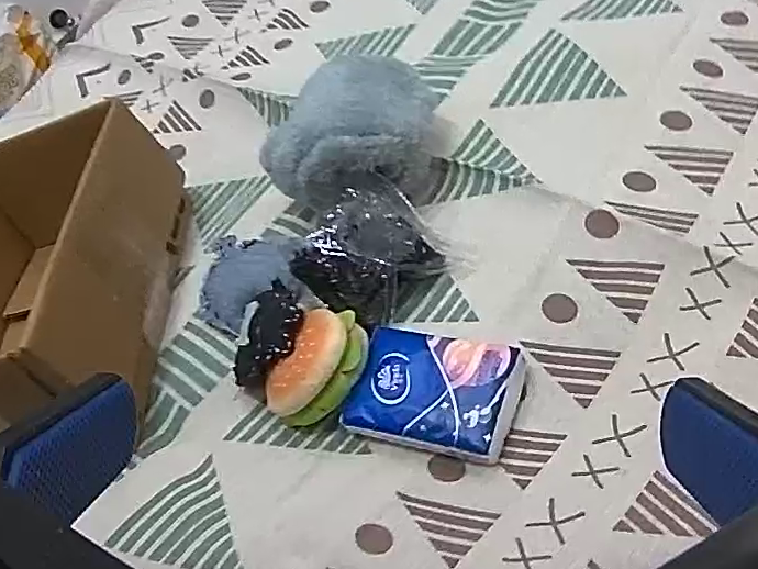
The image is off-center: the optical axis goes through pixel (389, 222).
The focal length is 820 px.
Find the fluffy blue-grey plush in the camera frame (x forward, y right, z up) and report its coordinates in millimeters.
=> (424, -20, 27)
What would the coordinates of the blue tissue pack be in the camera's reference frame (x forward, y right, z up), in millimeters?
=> (358, 20, -93)
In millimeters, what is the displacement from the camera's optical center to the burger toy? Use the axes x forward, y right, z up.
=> (366, -38, -84)
